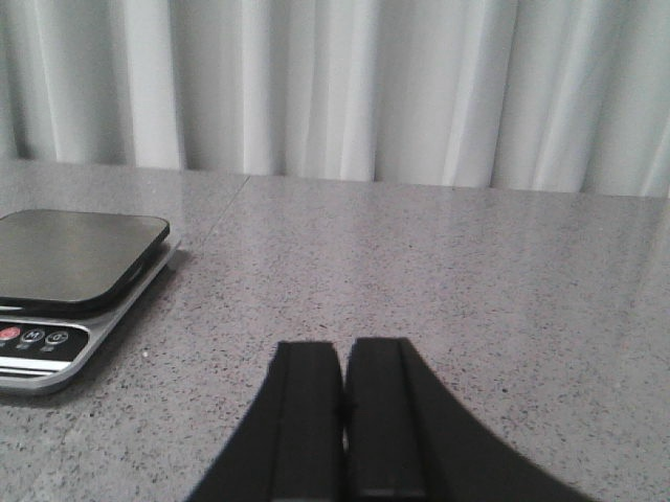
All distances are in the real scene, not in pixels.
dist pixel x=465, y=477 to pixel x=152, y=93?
72.1 cm
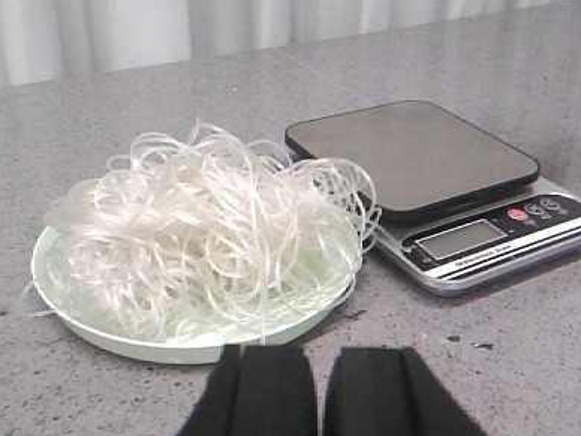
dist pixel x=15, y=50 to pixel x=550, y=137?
48.1 cm
